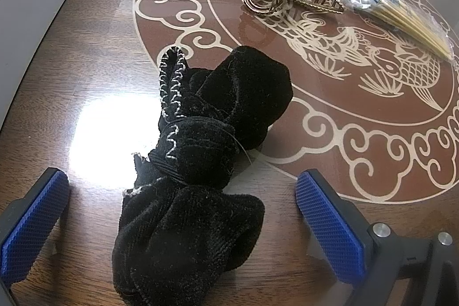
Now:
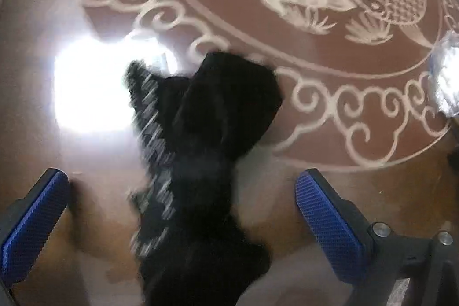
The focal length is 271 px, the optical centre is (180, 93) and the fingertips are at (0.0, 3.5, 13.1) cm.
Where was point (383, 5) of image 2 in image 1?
[397, 68]
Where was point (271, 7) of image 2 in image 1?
[296, 51]
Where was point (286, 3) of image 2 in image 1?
[309, 50]
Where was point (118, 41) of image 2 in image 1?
[160, 48]
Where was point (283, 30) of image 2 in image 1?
[302, 70]
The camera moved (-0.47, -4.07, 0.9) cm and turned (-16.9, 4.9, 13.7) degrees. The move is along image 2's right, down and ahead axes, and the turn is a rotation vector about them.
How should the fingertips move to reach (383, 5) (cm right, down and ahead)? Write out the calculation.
In image 1: (397, 68)
Lens distortion: large, but it mostly cancels out here
Corrected for the turn = (397, 68) rotated by (16.9, -4.9, -13.7) degrees = (359, -64)
Parallax in y = -64 - 5 = -69 px
Pixels from centre = -64 - 93 = -157 px
Depth = (focal length * move down - pixels from centre * move ahead) / parallax = (271 * (-4.07) - (-157) * 0.9) / (-69) = (-1102.97 - (-141.3)) / (-69) = -961.67 / (-69) = 13.9 cm
Right of the camera ~ 13.7 cm
Down from the camera ~ -6.0 cm
Offset = (right, down, depth) - fingertips = (13.7, -6.0, 13.9) - (0.0, 3.5, 13.1) = (13.7, -9.5, 0.8) cm
Is that point where the fingertips would close? no
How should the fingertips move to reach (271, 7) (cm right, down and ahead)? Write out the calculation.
In image 1: (296, 51)
Lens distortion: large, but it mostly cancels out here
Corrected for the turn = (296, 51) rotated by (16.9, -4.9, -13.7) degrees = (257, -61)
Parallax in y = -61 - 7 = -68 px
Pixels from centre = -61 - 93 = -154 px
Depth = (focal length * move down - pixels from centre * move ahead) / parallax = (271 * (-4.07) - (-154) * 0.9) / (-68) = (-1102.97 - (-138.6)) / (-68) = -964.37 / (-68) = 14.2 cm
Right of the camera ~ 5.1 cm
Down from the camera ~ -4.8 cm
Offset = (right, down, depth) - fingertips = (5.1, -4.8, 14.2) - (0.0, 3.5, 13.1) = (5.1, -8.3, 1.1) cm
Is that point where the fingertips would close? no
